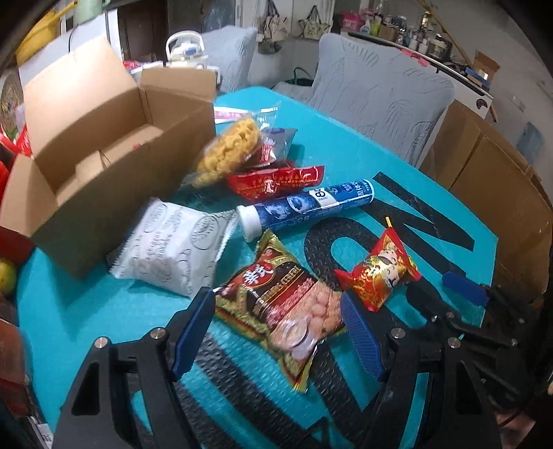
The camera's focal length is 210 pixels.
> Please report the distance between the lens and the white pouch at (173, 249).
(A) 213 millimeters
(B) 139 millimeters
(B) 139 millimeters
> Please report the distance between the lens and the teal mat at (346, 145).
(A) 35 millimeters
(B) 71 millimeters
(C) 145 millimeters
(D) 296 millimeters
(D) 296 millimeters
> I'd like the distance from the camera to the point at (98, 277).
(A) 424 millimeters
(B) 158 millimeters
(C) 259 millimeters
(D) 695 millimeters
(B) 158 millimeters
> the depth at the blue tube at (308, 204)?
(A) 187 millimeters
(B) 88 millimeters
(A) 187 millimeters
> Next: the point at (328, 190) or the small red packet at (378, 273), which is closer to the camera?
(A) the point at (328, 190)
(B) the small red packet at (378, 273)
(B) the small red packet at (378, 273)
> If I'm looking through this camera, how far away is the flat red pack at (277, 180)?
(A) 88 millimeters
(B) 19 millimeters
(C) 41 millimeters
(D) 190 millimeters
(D) 190 millimeters
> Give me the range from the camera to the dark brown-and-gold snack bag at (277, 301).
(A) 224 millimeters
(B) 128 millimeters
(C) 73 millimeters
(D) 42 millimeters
(B) 128 millimeters
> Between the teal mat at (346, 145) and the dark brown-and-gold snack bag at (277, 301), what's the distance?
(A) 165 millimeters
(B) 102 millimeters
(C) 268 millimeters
(C) 268 millimeters
